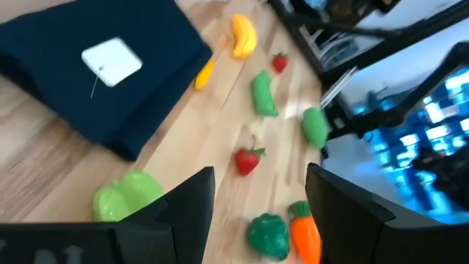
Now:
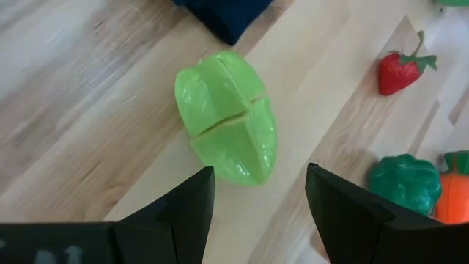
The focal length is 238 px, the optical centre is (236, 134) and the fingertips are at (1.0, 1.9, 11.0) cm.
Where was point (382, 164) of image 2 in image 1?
[253, 224]
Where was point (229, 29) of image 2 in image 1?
[131, 152]
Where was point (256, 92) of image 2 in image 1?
[158, 193]
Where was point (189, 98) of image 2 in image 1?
[111, 214]
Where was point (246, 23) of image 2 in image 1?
[142, 145]
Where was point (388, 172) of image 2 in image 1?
[257, 229]
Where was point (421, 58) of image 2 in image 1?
[256, 150]
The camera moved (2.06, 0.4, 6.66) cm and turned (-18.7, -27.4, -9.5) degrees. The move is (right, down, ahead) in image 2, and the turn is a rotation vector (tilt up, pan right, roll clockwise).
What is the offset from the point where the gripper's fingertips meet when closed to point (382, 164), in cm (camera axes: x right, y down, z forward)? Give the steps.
Match in image 1: (253, 224)
Lens distortion: small, but the shift is too small to rely on once the turn is undone
Estimated depth: about 19.7 cm
Right of the camera = (x - centre x) * depth / focal length = (382 - 236) * 19.7 / 238 = 12.1 cm
Down from the camera = (y - centre y) * depth / focal length = (164 - 134) * 19.7 / 238 = 2.5 cm
From the fingertips = (right, down, depth) - fingertips = (12.1, 2.5, 19.7) - (1.0, 1.9, 11.0) = (11.1, 0.6, 8.7) cm
Between the fingers? no
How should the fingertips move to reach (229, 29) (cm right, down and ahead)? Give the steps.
Match in image 1: (131, 152)
Lens distortion: small
Corrected for the turn = (131, 152) rotated by (18.7, 27.4, 9.5) degrees = (255, 66)
Disparity in y = 66 - 29 = 37 px
Pixels from centre = 66 - 134 = -68 px
Depth = (focal length * move down - pixels from centre * move ahead) / disparity = (238 * 0.4 - (-68) * 6.66) / 37 = (95.2 - (-452.88)) / 37 = 548.08 / 37 = 14.8 cm
Right of the camera = (x - centre x) * depth / focal length = (229 - 236) * 14.8 / 238 = -0.4 cm
Down from the camera = (y - centre y) * depth / focal length = (29 - 134) * 14.8 / 238 = -6.5 cm
From the fingertips = (right, down, depth) - fingertips = (-0.4, -6.5, 14.8) - (1.0, 1.9, 11.0) = (-1.4, -8.4, 3.8) cm
Between the fingers? no
